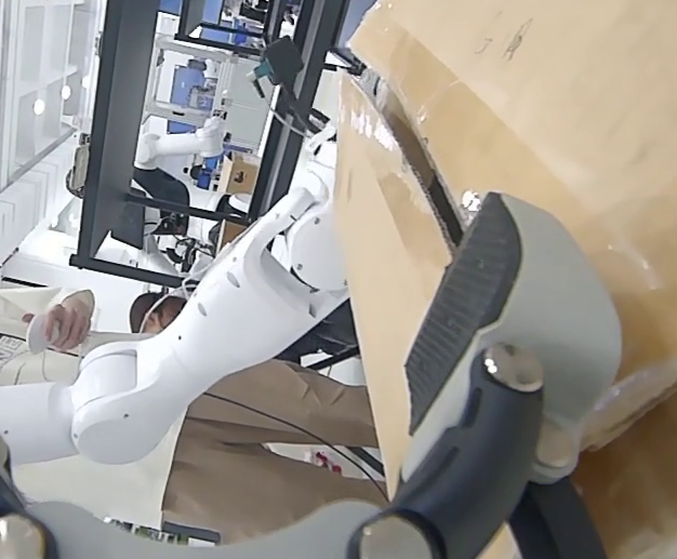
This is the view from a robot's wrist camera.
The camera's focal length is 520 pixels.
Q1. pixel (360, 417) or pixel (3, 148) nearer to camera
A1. Pixel (360, 417) is nearer the lens.

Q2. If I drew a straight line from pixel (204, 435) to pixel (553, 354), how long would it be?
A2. approx 39.6 inches

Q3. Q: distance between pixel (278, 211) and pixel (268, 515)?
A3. About 27.0 inches.

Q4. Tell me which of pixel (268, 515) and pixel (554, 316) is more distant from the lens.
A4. Pixel (268, 515), it's more distant.

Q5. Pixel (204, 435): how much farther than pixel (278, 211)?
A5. Pixel (204, 435) is 19.8 inches farther back.

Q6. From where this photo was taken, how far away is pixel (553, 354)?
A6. I'd estimate 3.5 inches.

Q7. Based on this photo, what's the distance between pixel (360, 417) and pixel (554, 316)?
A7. Estimated: 38.3 inches.

